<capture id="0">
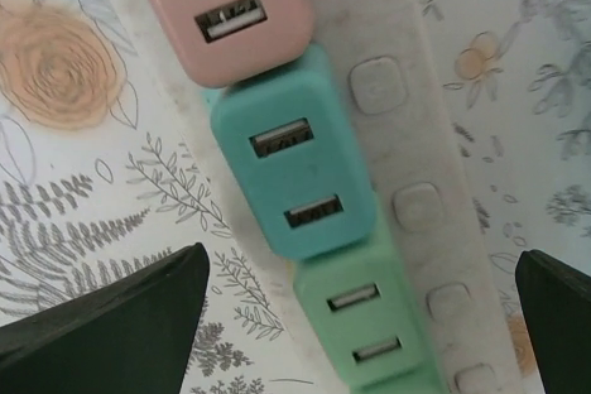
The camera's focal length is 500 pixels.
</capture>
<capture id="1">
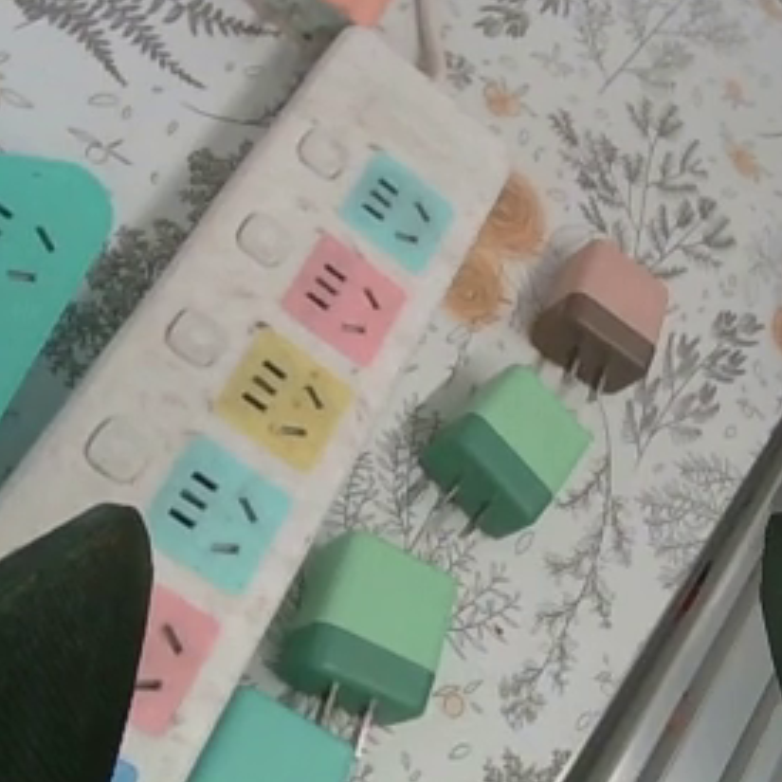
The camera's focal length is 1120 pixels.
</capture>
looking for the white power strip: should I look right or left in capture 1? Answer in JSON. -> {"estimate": "left"}
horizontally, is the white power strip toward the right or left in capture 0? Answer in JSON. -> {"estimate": "right"}
